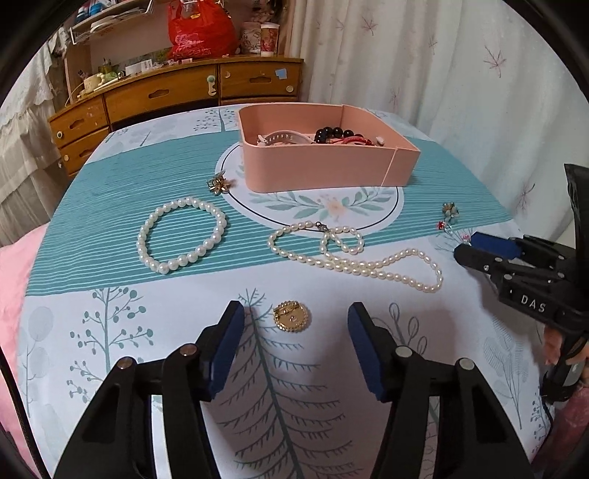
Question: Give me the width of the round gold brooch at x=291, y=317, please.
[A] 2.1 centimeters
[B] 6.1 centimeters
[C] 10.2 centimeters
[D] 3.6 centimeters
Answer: [A]

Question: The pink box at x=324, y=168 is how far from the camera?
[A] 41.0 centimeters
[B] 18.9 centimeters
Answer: [B]

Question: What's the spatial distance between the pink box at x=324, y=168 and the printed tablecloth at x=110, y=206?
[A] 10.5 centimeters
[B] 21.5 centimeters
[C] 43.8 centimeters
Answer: [B]

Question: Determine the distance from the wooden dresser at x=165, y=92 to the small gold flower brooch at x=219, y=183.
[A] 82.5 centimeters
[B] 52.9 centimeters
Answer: [A]

